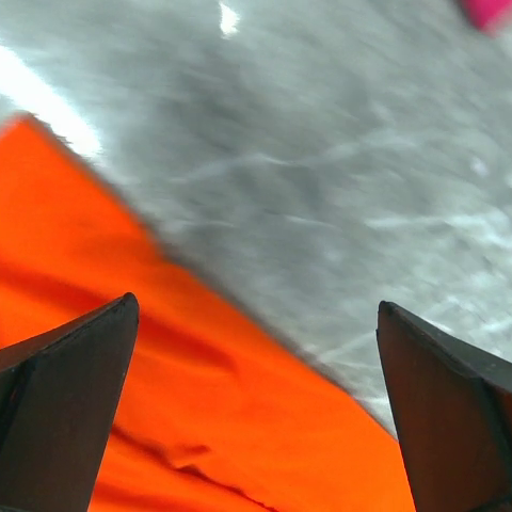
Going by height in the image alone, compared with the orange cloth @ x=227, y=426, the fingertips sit higher.
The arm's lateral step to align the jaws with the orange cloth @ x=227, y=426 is 0.9 in left.
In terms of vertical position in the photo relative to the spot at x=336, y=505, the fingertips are further up.
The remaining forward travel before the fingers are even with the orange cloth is 0.2 in.
